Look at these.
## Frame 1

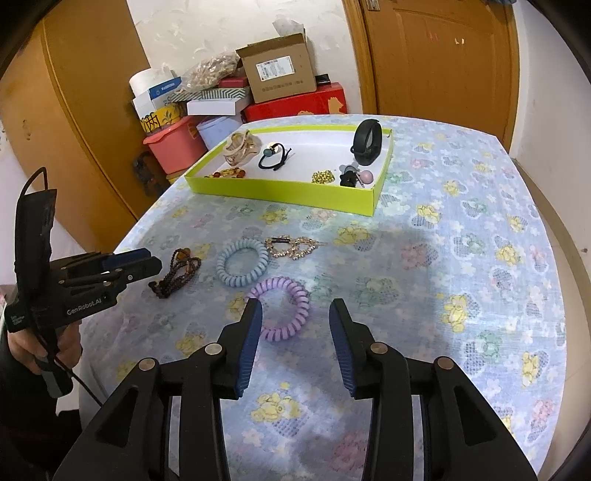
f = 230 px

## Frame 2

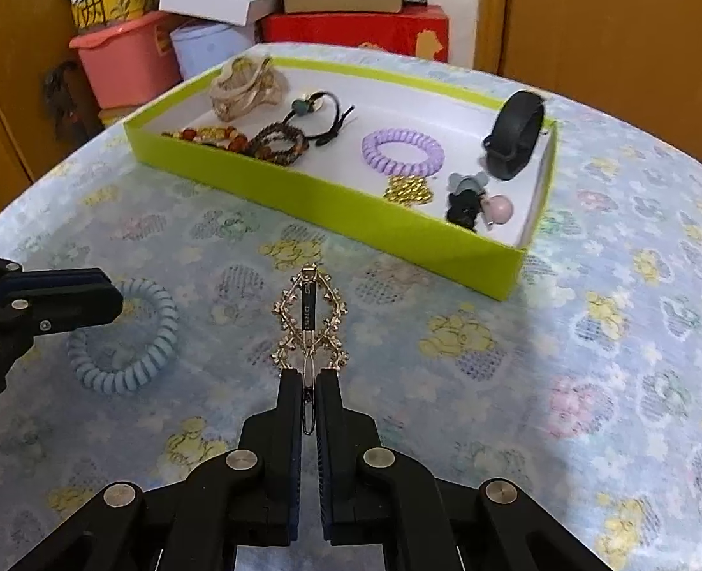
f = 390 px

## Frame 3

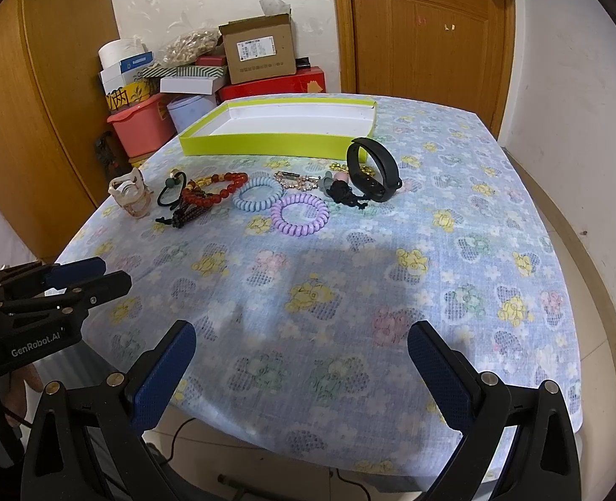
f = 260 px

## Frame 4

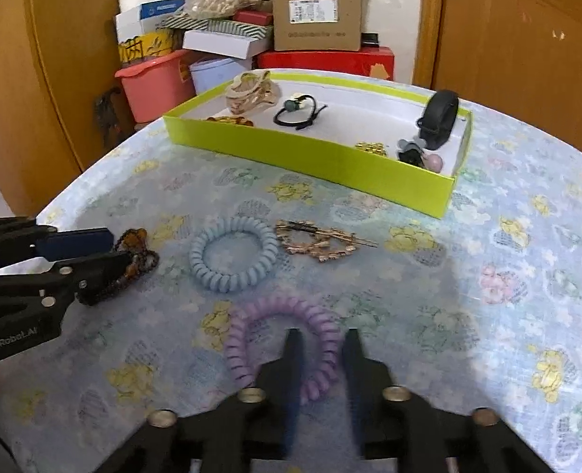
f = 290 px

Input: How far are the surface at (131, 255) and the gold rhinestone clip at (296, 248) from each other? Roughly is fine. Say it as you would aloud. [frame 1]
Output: Eighteen centimetres.
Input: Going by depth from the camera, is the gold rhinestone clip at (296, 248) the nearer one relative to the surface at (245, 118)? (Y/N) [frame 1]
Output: Y.
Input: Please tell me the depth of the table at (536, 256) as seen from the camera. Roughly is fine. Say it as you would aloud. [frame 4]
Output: Fourteen centimetres.
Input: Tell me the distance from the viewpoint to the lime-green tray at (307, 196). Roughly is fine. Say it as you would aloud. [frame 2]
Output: Nineteen centimetres.
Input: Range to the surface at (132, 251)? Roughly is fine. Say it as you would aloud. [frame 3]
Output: Twenty-three centimetres.
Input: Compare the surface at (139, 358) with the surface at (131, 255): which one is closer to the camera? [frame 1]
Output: The surface at (139, 358).
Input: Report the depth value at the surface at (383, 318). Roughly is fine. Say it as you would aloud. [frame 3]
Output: Sixteen centimetres.
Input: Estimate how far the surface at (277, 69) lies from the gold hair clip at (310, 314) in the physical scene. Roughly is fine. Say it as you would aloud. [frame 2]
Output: Twenty-seven centimetres.
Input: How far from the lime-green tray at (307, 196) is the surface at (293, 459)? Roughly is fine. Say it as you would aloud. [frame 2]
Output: Fourteen centimetres.
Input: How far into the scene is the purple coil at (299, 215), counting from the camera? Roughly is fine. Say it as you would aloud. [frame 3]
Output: Twenty-four centimetres.
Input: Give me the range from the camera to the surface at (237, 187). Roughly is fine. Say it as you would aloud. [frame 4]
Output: Twenty-one centimetres.
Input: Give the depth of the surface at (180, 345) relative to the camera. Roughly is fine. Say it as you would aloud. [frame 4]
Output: Thirteen centimetres.
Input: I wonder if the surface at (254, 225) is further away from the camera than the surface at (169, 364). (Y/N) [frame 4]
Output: Y.
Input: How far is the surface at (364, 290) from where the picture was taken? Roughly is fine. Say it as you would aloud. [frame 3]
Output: Eighteen centimetres.
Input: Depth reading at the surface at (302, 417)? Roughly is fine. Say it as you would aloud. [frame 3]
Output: Twelve centimetres.
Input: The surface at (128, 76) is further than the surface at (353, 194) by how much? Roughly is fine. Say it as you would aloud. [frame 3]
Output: Thirty-eight centimetres.
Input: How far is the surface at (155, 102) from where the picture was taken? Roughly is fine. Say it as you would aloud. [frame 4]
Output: Seventy-seven centimetres.
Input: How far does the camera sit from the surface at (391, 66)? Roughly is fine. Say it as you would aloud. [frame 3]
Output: Eighty-five centimetres.
